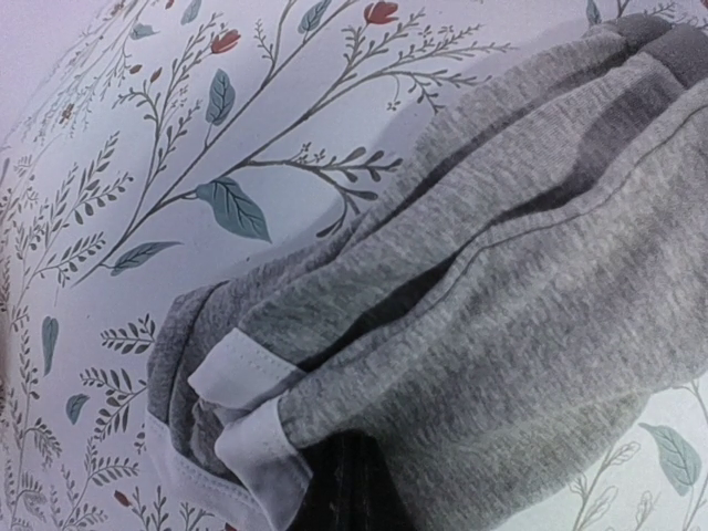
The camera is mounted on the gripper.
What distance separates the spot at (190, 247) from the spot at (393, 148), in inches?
3.2 in
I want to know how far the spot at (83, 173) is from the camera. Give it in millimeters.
162 mm
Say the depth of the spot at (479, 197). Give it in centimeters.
7.9 cm
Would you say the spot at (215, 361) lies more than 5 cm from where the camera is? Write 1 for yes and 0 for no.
1
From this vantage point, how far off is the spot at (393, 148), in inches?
4.7 in
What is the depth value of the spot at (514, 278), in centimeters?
7.7 cm
